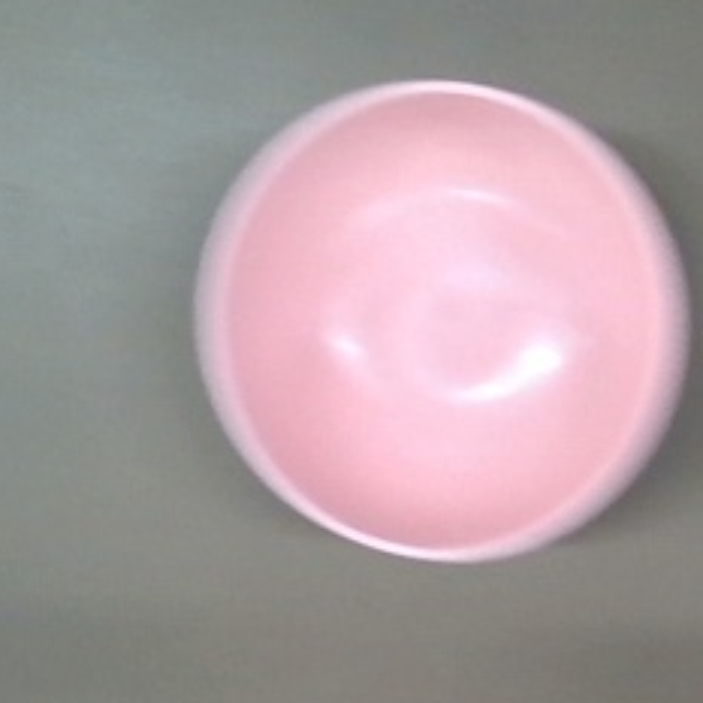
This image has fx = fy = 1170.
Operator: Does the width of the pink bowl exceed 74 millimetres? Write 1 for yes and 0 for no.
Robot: 1
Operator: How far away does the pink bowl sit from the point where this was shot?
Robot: 375 millimetres
